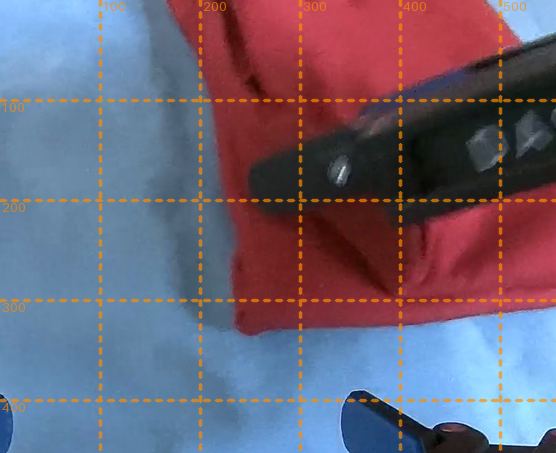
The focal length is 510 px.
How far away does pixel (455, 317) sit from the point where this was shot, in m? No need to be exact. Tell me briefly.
Roughly 0.20m from the viewpoint.

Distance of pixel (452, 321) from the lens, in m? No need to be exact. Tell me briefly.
Close to 0.20m.

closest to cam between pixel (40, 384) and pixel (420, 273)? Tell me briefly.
The closer one is pixel (40, 384).

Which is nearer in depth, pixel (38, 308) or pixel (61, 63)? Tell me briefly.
Pixel (38, 308).

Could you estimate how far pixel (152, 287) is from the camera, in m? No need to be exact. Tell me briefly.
The depth is 0.17m.

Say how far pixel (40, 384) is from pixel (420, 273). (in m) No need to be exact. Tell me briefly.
It's about 0.14m.

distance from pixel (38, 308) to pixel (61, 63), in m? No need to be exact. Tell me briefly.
I get 0.13m.

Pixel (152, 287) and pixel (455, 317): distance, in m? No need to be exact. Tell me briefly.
Approximately 0.12m.

